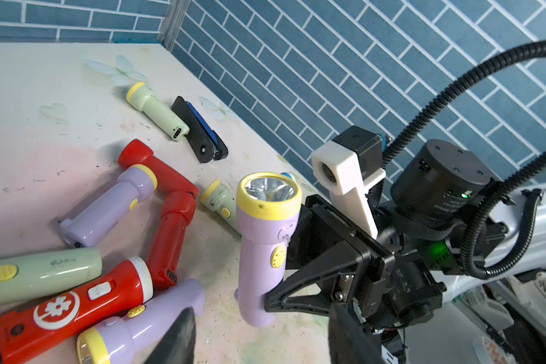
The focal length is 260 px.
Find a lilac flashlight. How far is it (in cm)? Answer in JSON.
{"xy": [262, 231], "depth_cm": 17.8}
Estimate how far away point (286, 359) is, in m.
0.345
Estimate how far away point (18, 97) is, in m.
0.365
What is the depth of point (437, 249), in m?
0.280
